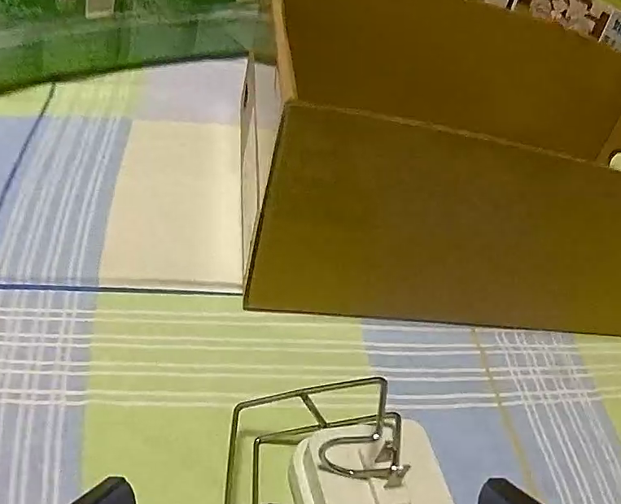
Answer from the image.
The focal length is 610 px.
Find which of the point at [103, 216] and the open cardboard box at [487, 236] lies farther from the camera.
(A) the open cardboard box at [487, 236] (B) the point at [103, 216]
B
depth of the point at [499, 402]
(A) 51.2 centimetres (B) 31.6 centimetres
B
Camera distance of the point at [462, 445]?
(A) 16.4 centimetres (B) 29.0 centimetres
B
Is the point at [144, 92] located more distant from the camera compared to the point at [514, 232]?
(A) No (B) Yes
B
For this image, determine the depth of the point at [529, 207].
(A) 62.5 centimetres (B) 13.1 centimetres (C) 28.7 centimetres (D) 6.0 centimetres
C
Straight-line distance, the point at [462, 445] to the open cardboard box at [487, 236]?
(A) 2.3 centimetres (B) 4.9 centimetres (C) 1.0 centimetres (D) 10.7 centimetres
D
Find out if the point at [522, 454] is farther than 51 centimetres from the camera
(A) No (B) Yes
A
